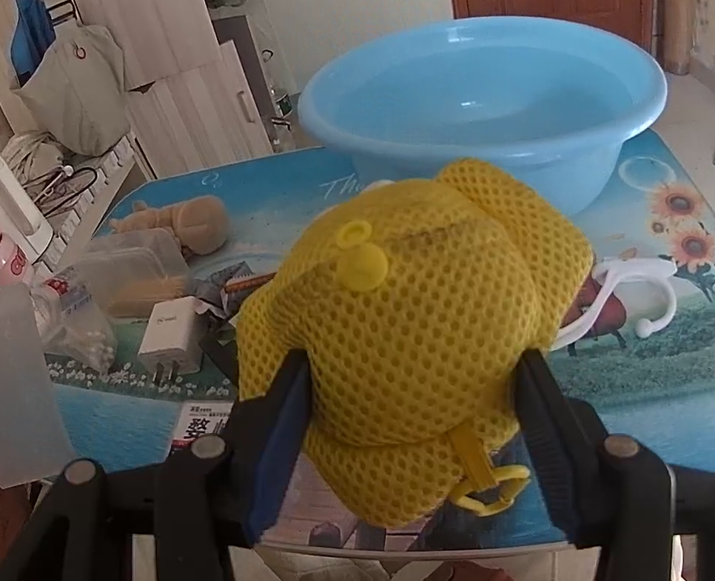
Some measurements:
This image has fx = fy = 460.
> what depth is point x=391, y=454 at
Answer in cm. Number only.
11.1
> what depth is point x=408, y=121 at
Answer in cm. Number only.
36.2
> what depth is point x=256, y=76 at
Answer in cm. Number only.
135.6
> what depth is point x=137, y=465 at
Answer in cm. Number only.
23.5
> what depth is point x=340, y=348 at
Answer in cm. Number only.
11.0
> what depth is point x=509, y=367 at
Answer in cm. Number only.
10.7
